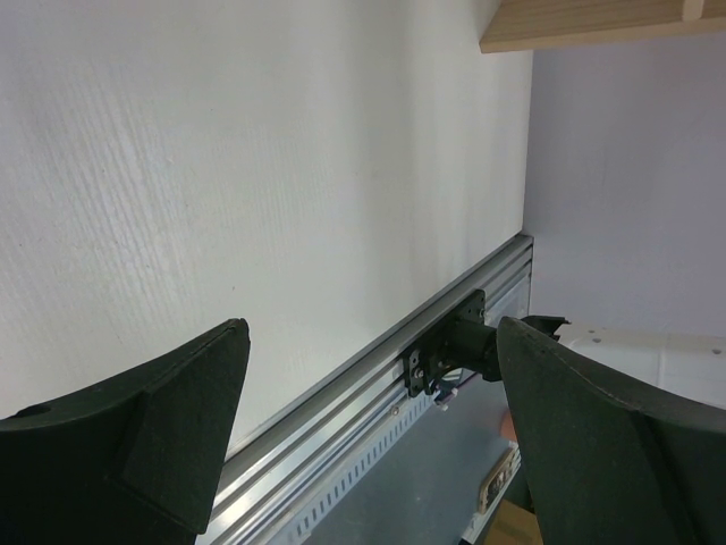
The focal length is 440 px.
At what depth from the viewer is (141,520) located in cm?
8.3

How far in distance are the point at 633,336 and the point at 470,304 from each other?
21.5 cm

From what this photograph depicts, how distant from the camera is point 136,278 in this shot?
10.39 inches

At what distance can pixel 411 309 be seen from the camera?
0.528 m

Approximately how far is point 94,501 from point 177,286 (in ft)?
0.760

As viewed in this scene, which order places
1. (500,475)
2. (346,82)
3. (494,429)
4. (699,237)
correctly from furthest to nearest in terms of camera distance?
(500,475) > (494,429) > (699,237) > (346,82)

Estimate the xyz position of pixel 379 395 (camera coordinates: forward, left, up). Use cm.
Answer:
(50.8, -1.2, -14.0)

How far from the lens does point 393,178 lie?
445 mm

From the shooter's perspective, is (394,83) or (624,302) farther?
(624,302)

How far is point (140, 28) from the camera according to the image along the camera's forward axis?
237 millimetres

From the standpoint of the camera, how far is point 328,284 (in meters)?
0.401

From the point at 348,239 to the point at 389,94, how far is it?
0.458 ft

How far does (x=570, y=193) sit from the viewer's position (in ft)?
2.430

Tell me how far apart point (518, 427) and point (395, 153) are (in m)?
0.352

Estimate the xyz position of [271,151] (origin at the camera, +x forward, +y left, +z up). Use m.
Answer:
(0.321, 0.070, 0.088)

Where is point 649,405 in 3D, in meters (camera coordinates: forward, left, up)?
(0.075, -0.048, -0.023)

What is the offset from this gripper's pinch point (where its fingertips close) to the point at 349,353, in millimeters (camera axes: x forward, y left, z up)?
(301, 20, -62)

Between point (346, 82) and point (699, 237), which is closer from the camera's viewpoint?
point (346, 82)

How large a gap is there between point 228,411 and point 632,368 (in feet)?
1.432

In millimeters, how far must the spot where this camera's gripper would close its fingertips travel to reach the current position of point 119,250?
180

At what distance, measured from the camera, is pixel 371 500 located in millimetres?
542

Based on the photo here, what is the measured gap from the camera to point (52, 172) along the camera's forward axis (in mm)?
219

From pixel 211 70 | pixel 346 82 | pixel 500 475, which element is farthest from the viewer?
pixel 500 475

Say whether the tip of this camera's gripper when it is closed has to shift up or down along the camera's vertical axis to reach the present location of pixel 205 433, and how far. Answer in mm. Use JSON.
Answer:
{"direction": "down", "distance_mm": 22}

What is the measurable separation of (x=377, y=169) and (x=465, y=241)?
0.745ft

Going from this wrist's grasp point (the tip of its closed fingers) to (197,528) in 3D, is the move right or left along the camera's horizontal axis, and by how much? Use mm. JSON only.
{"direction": "left", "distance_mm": 43}
